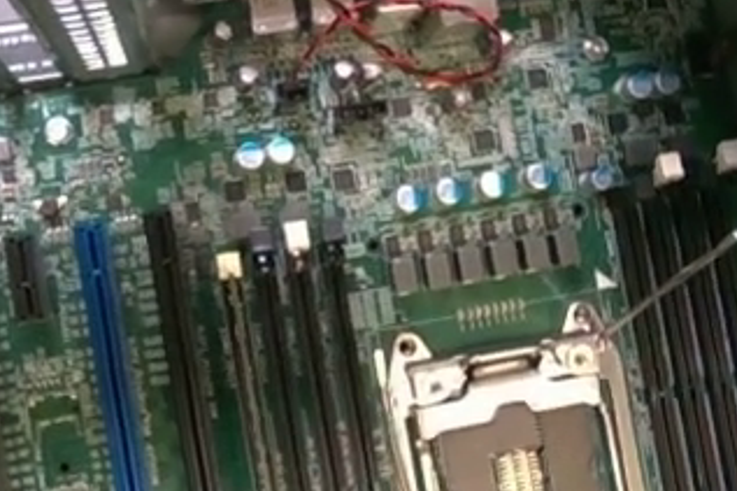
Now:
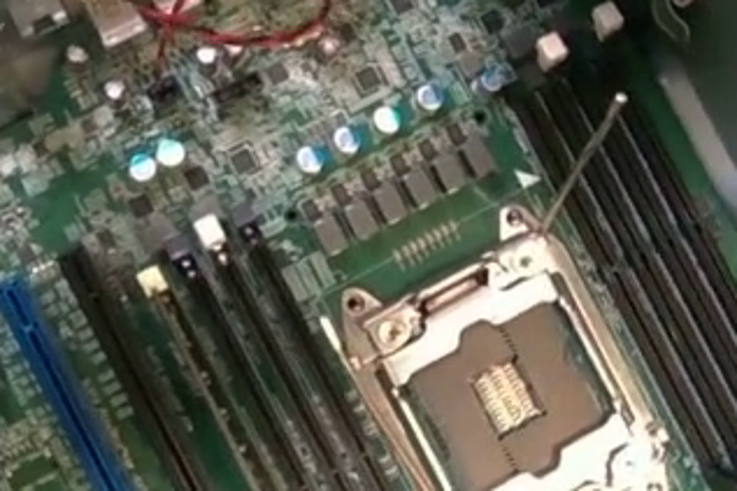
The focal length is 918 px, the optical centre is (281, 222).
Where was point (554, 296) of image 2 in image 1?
[596, 401]
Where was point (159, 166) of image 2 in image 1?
[266, 159]
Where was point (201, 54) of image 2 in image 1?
[338, 67]
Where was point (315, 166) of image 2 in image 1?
[410, 206]
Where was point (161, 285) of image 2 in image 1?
[237, 271]
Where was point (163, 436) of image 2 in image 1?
[190, 414]
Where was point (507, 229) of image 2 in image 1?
[571, 323]
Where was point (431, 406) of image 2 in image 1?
[448, 467]
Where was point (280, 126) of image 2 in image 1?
[388, 158]
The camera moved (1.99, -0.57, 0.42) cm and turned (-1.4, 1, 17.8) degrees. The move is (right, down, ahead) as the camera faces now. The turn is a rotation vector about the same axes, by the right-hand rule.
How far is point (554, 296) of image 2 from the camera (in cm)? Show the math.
Same point in image 1: (596, 401)
Lens distortion: small
With the camera's turn undone = (596, 401) rotated by (1.4, -1, -17.8) degrees = (613, 276)
Shift in x = 613 - 554 = 59 px
Pixels from centre = 613 - 281 = 332 px
Depth = (focal length · move right - pixels from centre · move ahead) / shift = (918 · 1.99 - 332 · 0.42) / 59 = (1826.82 - 139.44) / 59 = 1687.38 / 59 = 28.6 cm
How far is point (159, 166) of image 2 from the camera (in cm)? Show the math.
Same point in image 1: (266, 159)
Lens distortion: small
With the camera's turn undone = (266, 159) rotated by (1.4, -1, -17.8) degrees = (228, 147)
Shift in x = 228 - 159 = 69 px
Pixels from centre = 228 - 281 = -53 px
Depth = (focal length · move right - pixels from centre · move ahead) / shift = (918 · 1.99 - (-53) · 0.42) / 69 = (1826.82 - (-22.26)) / 69 = 1849.08 / 69 = 26.8 cm
